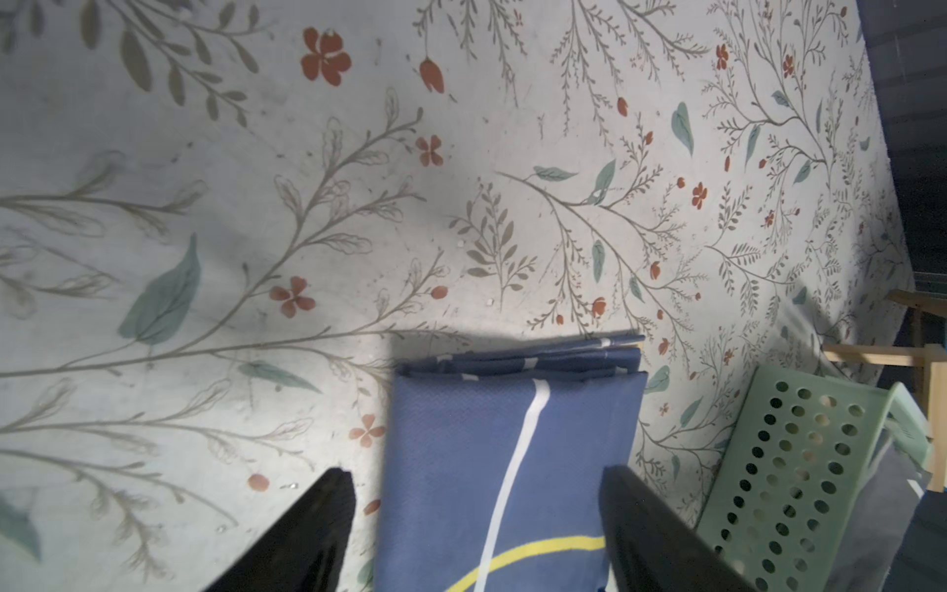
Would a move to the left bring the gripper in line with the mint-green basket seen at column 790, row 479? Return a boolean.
False
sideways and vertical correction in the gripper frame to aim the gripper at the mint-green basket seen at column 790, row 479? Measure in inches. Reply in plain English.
To line the gripper up with the mint-green basket seen at column 790, row 479 in its own frame, it should move 10.1 inches right and 6.2 inches down.
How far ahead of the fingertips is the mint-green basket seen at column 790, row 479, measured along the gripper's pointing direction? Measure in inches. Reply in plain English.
Measured along the approach axis, the fingertips are short of the mint-green basket seen at column 790, row 479 by 4.4 inches.
